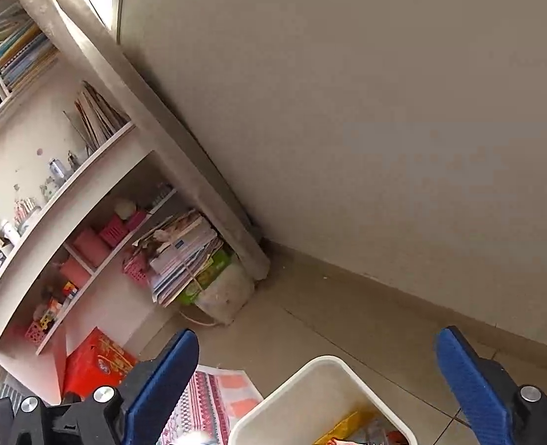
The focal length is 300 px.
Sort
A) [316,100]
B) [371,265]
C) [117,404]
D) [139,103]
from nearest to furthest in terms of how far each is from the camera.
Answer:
[117,404]
[316,100]
[371,265]
[139,103]

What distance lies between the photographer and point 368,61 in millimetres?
299

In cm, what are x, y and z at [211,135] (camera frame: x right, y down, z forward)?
(-18.5, -25.3, 85.6)

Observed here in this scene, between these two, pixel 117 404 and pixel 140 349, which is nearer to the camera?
pixel 117 404

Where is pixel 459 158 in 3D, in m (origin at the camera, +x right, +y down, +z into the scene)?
(0.204, -0.076, 0.289)

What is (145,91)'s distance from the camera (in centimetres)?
83.4

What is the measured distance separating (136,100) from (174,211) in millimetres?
509

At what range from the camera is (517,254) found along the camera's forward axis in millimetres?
293

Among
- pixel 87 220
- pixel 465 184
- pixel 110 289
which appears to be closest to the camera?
pixel 465 184

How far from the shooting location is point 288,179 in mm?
682

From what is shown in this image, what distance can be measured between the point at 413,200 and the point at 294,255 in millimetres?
661

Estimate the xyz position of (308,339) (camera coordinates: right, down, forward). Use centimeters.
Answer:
(8.9, 32.1, 78.8)

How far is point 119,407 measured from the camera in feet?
0.214

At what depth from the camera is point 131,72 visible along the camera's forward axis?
2.616ft

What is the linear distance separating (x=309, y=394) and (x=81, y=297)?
1224 mm

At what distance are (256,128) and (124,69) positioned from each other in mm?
540

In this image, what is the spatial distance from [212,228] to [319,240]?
425 mm

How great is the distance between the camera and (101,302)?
4.022 ft

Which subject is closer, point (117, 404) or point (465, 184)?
point (117, 404)

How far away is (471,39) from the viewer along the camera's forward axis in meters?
0.187

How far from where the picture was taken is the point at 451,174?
0.314 m

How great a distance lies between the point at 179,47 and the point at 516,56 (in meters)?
0.674

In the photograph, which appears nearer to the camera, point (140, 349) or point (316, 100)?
point (316, 100)
